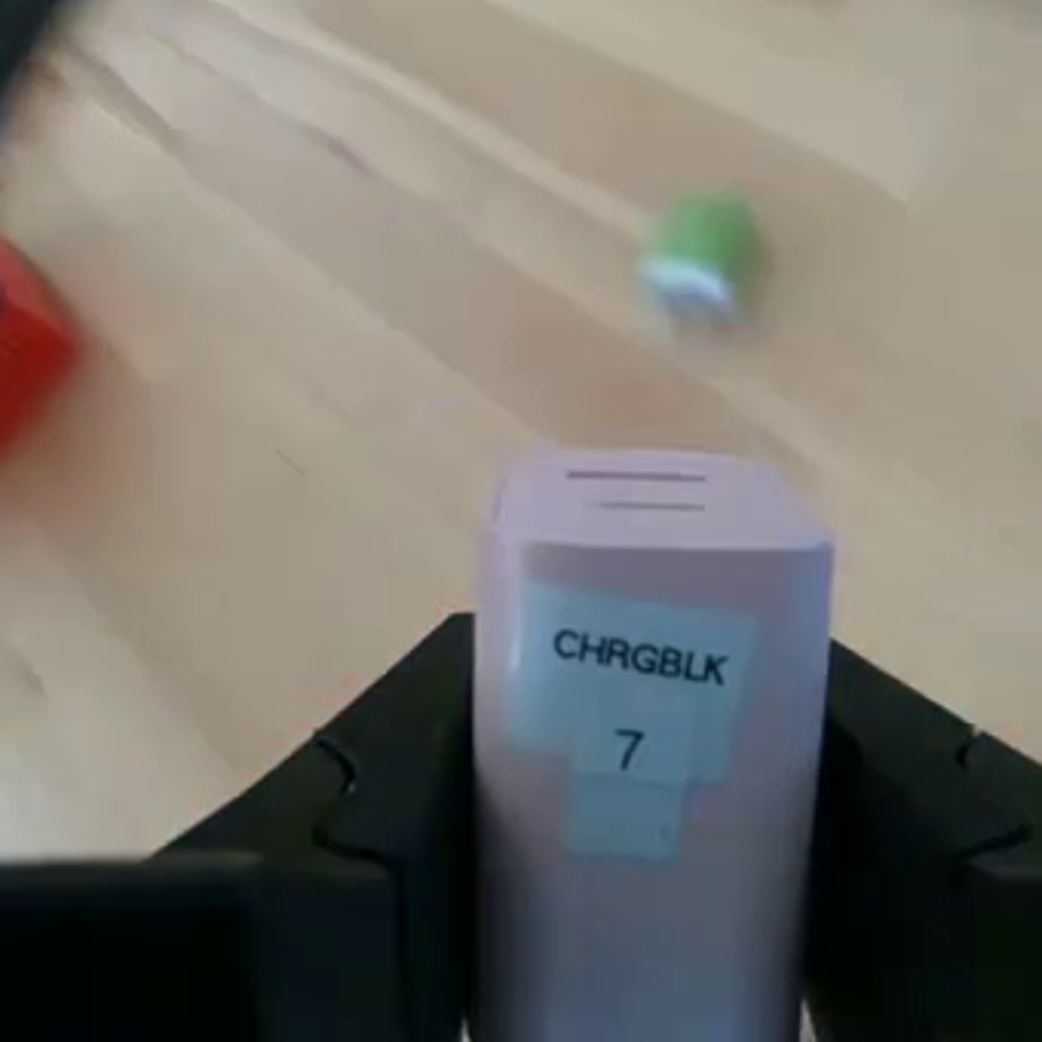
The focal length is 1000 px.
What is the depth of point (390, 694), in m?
0.08
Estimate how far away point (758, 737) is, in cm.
7.2
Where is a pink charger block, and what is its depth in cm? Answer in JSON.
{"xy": [660, 562], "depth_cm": 7.0}
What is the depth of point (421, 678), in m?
0.09
